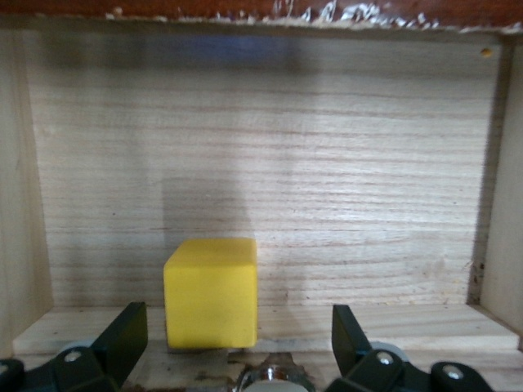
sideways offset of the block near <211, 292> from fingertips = Left 1.6 cm
